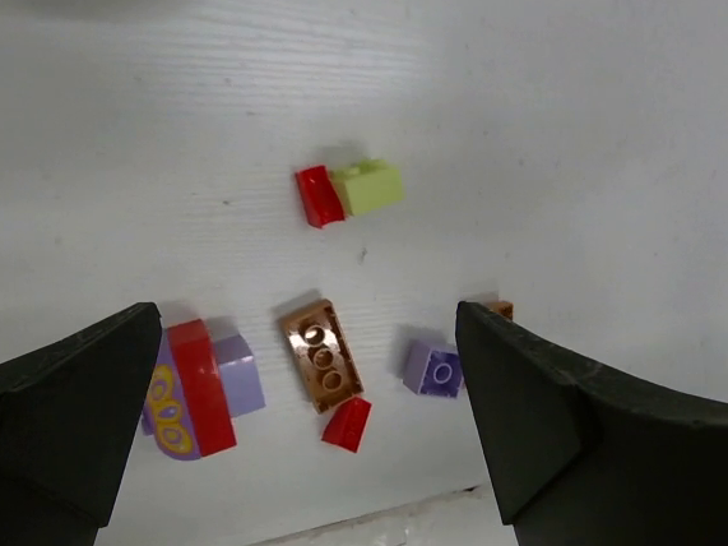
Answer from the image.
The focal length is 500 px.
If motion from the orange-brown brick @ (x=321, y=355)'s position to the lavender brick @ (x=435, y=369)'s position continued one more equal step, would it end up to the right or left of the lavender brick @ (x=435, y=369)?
right
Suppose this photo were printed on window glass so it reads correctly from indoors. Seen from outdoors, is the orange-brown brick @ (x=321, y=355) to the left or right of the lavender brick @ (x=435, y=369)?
right
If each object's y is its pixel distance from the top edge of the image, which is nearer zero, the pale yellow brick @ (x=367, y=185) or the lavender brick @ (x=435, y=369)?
the pale yellow brick
